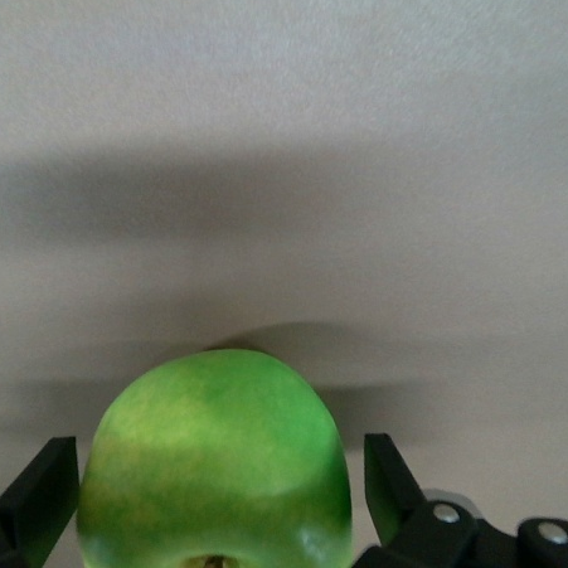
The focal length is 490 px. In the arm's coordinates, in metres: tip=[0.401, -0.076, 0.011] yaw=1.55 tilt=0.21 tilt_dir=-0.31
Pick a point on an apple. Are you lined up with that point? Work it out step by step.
Apple: pixel (215, 461)
Going straight down, the gripper lands at: (226, 414)
Offset right in the image: about 0.003 m
Offset up in the image: about 0.026 m (measured parallel to the ground, though from here the point appears below the landing spot)
Image right, in the arm's axes = (cos(yaw), sin(yaw)) = (cos(1.55), sin(1.55)) = (0.021, 1.000)
Image up, in the arm's axes = (-sin(yaw), cos(yaw)) = (-1.000, 0.021)
Move = offset right * image right + offset up * image up = 0.003 * (0.021, 1.000) + 0.026 * (-1.000, 0.021) = (-0.026, 0.004) m
New position = tip + move = (0.401, -0.076) + (-0.026, 0.004) = (0.375, -0.072) m
Length of the move = sqrt((-0.026)^2 + 0.004^2) = 0.026 m
Lined up (within 0.02 m)? 0.026 >= 0.02, so no
